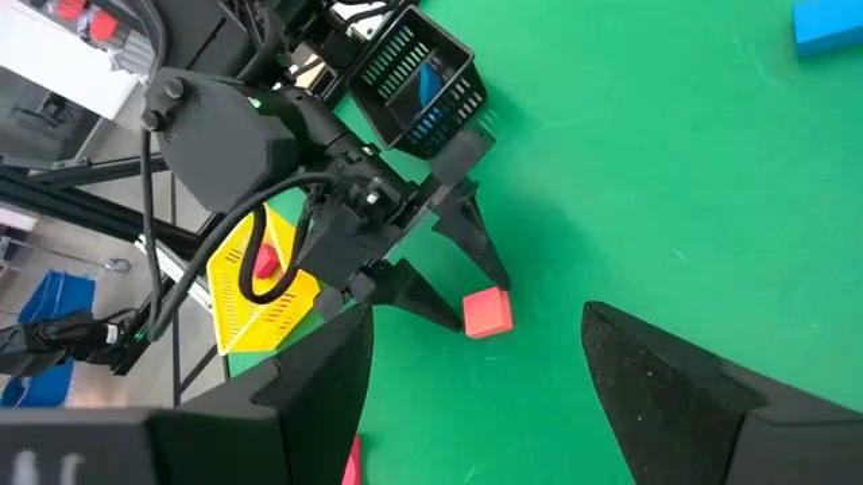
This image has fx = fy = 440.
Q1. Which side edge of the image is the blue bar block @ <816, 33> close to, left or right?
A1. Right.

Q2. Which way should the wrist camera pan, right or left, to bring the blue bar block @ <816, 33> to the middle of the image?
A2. Right.

